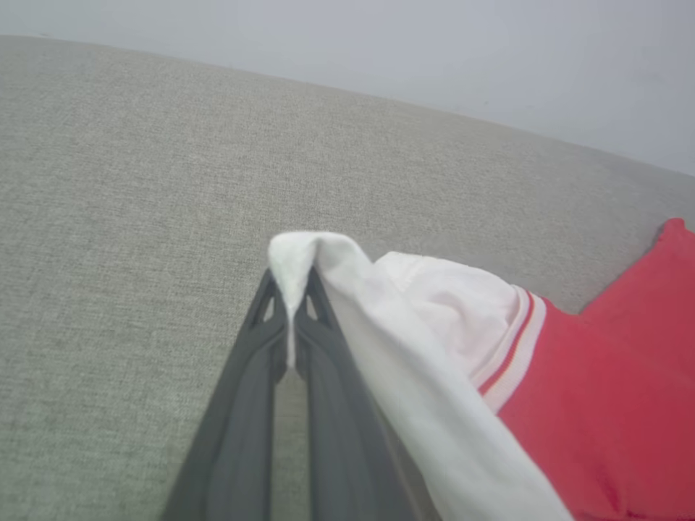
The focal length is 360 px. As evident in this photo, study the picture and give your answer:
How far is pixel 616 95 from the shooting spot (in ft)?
1.92

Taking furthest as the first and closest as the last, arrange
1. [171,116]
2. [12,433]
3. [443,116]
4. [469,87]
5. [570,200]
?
[469,87] > [443,116] > [570,200] > [171,116] > [12,433]

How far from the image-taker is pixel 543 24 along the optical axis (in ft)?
1.63

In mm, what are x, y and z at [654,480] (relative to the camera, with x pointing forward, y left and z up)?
(163, -132, -95)

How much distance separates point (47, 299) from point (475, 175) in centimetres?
29.5

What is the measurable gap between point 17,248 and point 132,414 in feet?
0.33

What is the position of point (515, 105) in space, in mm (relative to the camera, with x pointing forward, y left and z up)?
(582, -263, 246)

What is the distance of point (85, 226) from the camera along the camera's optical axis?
16.4cm

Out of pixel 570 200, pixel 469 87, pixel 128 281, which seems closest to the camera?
pixel 128 281

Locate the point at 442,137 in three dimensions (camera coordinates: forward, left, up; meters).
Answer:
(0.339, -0.087, 0.115)

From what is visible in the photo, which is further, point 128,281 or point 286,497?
point 128,281

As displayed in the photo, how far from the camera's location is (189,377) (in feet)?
0.45

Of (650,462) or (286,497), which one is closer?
(286,497)

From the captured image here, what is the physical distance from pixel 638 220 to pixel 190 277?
0.37 m

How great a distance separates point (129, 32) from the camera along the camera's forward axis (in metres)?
0.44

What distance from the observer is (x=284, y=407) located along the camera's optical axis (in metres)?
0.14

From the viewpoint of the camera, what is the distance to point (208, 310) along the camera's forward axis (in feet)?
0.51

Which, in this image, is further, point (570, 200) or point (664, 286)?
point (570, 200)

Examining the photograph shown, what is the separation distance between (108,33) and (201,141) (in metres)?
0.39

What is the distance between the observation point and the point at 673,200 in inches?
15.10

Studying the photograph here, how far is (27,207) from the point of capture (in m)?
0.16

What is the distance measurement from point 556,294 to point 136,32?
0.57 m

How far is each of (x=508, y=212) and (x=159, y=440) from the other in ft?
0.84
